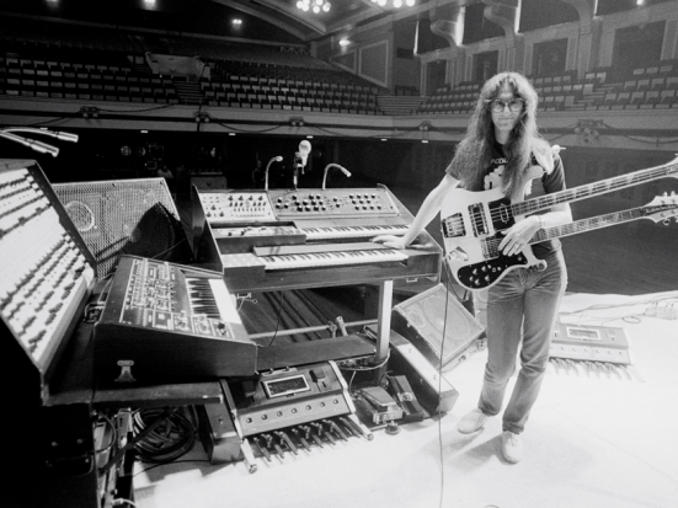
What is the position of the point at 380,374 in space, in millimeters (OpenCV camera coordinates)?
(236, 678, 2870)

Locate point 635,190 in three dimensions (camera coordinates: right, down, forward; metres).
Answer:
(4.87, -1.05, 8.28)

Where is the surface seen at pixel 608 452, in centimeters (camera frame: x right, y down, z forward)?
(127, 93, 237)

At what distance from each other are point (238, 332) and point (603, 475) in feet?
5.88

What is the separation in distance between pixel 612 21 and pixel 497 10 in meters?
2.67

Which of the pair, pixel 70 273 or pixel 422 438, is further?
pixel 422 438

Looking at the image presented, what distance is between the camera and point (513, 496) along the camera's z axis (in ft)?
6.68

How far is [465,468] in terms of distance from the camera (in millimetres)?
2205

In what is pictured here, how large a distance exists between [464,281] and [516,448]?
78cm

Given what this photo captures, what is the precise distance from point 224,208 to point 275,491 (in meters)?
1.46

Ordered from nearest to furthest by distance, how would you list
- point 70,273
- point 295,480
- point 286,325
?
1. point 70,273
2. point 295,480
3. point 286,325

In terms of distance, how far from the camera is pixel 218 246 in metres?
2.53

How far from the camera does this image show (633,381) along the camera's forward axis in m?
3.14

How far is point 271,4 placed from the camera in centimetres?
1683

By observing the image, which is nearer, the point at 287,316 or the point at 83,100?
the point at 287,316

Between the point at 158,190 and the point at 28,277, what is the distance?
5.26 ft

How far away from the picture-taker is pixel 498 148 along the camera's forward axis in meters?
2.14

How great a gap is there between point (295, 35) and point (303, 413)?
18244 mm

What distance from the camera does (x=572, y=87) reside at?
9978 millimetres

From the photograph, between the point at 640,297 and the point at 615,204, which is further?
the point at 615,204

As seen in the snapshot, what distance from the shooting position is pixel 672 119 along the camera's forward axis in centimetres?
769

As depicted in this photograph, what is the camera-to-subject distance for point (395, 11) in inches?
520

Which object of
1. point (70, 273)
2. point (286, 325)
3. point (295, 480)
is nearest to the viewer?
point (70, 273)
